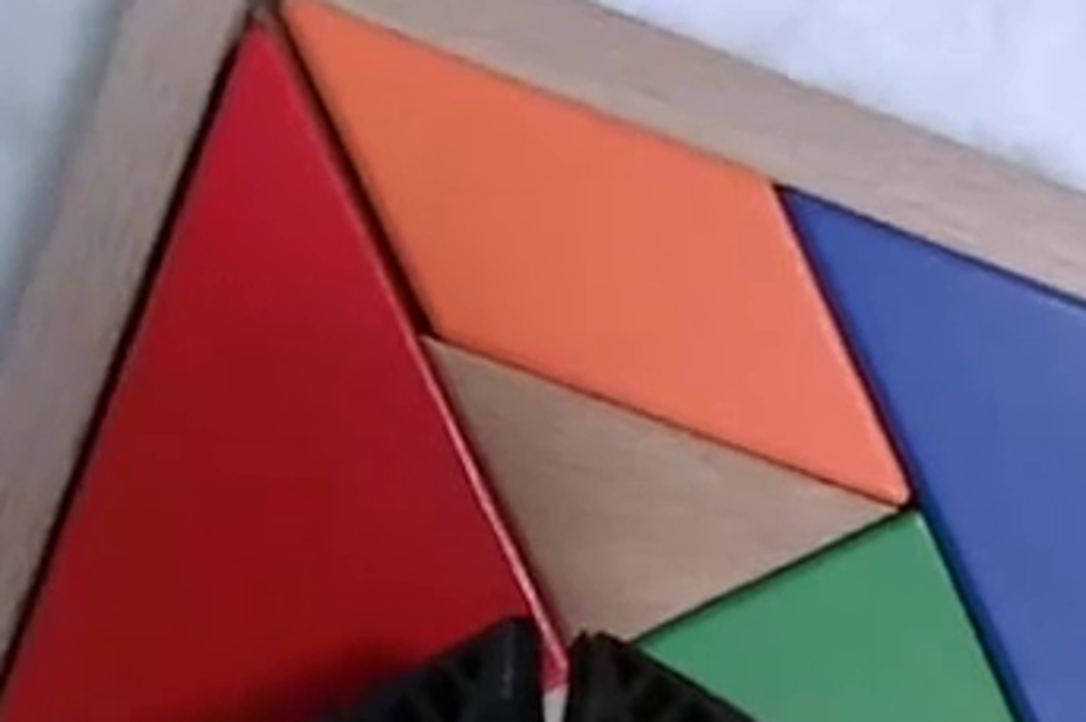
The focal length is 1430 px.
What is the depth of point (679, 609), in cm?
13.6
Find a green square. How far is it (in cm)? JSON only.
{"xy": [850, 650], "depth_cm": 13.7}
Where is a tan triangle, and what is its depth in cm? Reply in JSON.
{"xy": [644, 517], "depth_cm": 13.6}
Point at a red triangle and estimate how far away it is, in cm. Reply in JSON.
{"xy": [280, 533], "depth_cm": 13.4}
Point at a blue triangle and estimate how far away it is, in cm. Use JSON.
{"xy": [1046, 419], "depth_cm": 13.9}
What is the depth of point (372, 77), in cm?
13.4
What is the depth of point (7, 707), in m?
0.133
